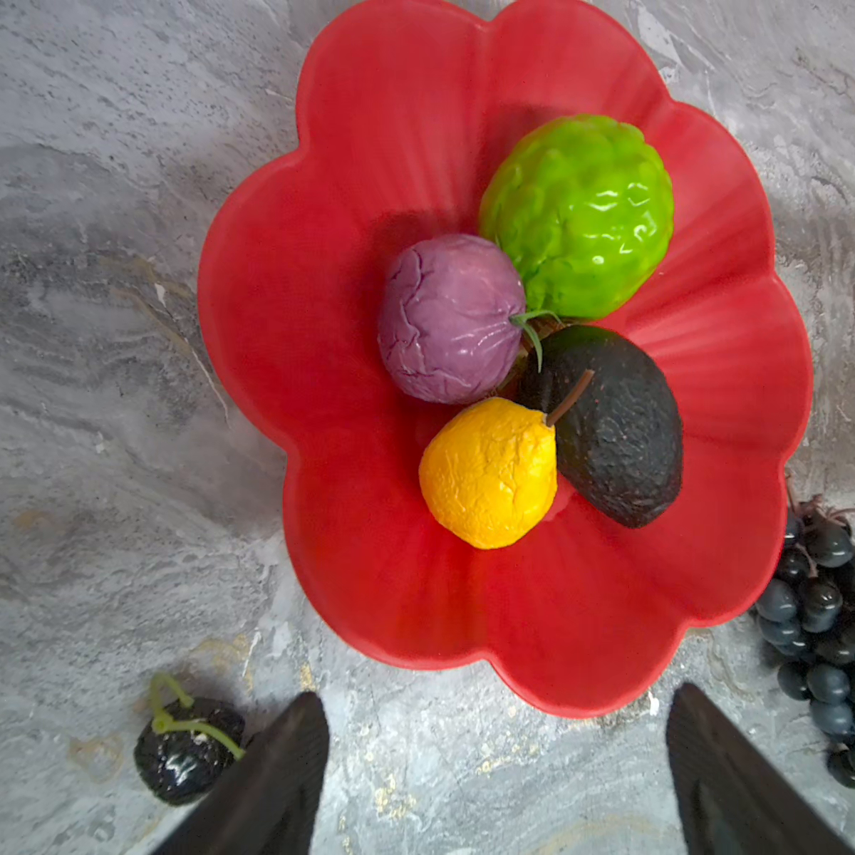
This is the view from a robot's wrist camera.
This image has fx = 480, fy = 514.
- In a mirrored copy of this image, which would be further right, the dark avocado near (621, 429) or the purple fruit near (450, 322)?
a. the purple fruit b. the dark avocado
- a. the purple fruit
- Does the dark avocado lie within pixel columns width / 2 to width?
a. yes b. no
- a. yes
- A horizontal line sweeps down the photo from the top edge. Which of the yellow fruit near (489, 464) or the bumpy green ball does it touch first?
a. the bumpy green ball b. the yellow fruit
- a. the bumpy green ball
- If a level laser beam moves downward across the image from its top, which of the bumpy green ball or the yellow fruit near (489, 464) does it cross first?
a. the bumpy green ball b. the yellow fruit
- a. the bumpy green ball
